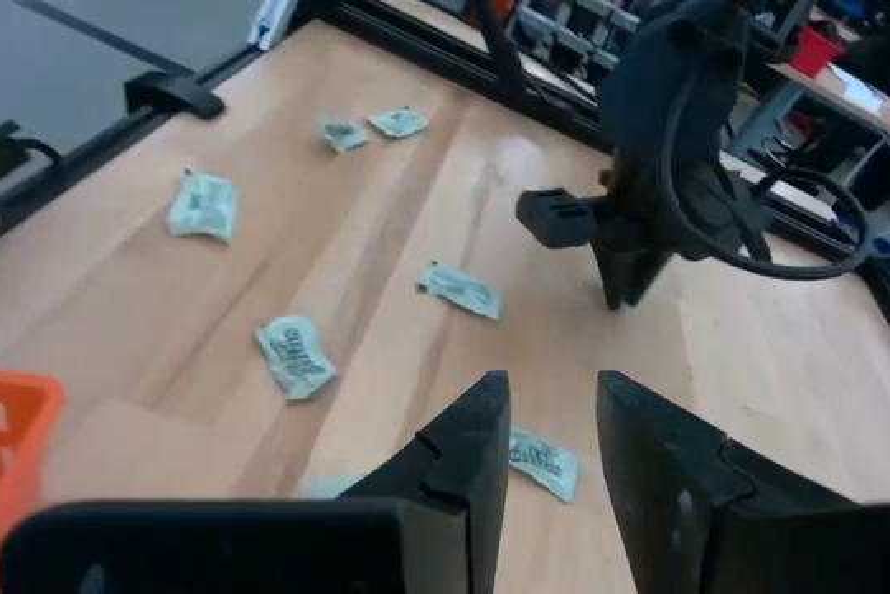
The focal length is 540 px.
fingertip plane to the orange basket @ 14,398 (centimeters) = 5.5
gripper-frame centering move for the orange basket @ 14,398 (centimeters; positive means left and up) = 17.0, -3.5
